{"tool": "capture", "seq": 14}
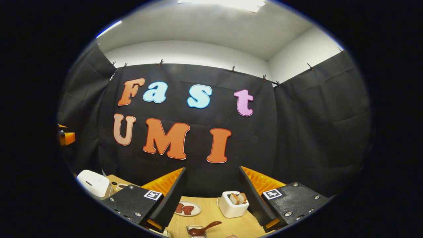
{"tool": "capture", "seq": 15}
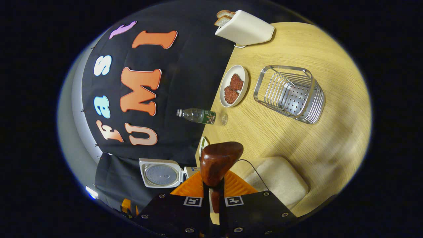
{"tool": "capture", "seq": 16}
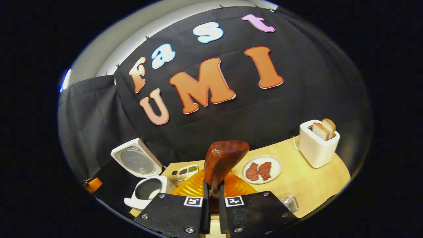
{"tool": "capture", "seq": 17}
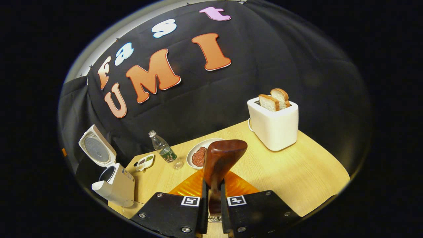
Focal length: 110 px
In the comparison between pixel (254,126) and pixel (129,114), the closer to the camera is pixel (254,126).
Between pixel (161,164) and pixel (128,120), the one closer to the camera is pixel (161,164).
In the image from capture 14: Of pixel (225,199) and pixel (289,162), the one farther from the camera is pixel (289,162).
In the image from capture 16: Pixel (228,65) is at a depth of 564mm.
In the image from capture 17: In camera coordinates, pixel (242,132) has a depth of 528mm.
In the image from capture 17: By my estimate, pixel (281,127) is 264mm from the camera.
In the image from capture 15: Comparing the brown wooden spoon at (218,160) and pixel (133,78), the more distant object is pixel (133,78).
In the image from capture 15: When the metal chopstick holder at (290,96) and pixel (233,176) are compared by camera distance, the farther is the metal chopstick holder at (290,96).
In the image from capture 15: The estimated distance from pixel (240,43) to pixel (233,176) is 514mm.
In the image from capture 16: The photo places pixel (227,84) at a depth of 613mm.
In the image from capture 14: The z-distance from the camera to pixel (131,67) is 865mm.
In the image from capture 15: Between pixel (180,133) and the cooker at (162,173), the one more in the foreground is the cooker at (162,173).
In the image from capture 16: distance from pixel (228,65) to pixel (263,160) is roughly 651mm
